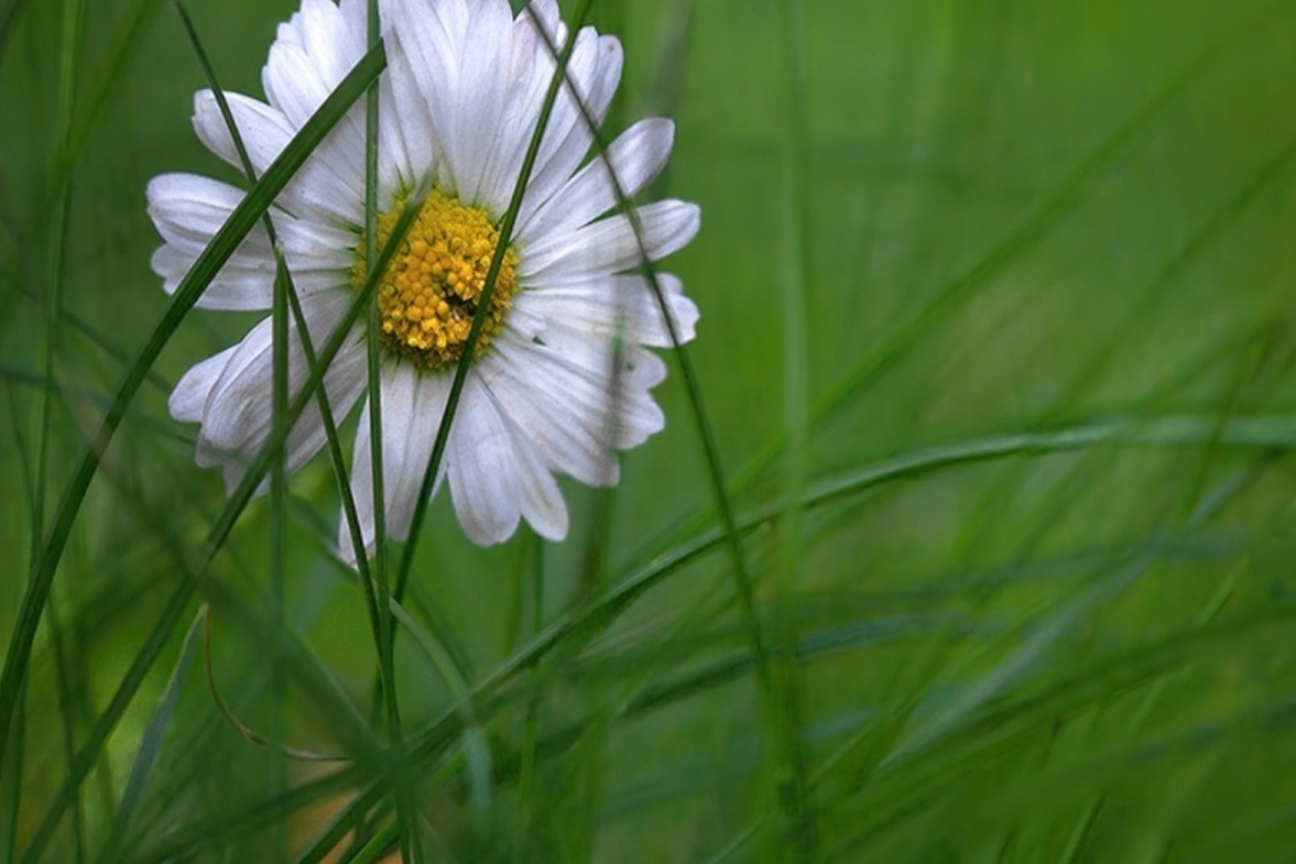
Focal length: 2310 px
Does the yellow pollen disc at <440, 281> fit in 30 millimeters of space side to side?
yep
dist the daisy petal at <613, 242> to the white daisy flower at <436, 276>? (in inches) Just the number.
0.5
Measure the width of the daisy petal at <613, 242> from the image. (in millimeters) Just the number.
4
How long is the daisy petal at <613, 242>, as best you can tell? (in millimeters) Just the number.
13
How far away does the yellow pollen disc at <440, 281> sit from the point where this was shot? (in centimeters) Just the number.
16.2
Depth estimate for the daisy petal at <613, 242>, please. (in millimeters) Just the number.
162
